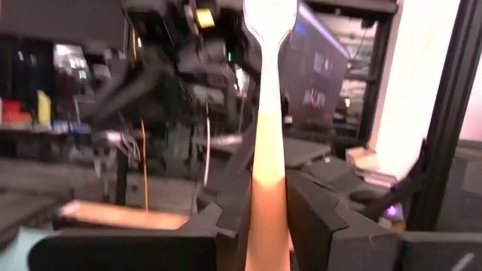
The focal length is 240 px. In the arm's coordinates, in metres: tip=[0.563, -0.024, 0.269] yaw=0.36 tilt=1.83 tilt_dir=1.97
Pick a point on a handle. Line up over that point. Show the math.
Handle: pixel (268, 181)
Where the gripper would land: (265, 180)
Error right in the image: about 0.000 m
Error up in the image: about -0.012 m
Image right, in the arm's axes = (cos(yaw), sin(yaw)) = (cos(0.36), sin(0.36)) = (0.936, 0.352)
Image up, in the arm's axes = (-sin(yaw), cos(yaw)) = (-0.352, 0.936)
Move = error right * image right + error up * image up = 0.000 * (0.936, 0.352) + (-0.012) * (-0.352, 0.936) = (0.004, -0.011) m
New position = tip + move = (0.563, -0.024) + (0.004, -0.011) = (0.567, -0.035) m
Distance to move = sqrt(0.004^2 + (-0.011)^2) = 0.012 m
Lined up before the move (within 0.02 m)? 0.012 < 0.02, so yes
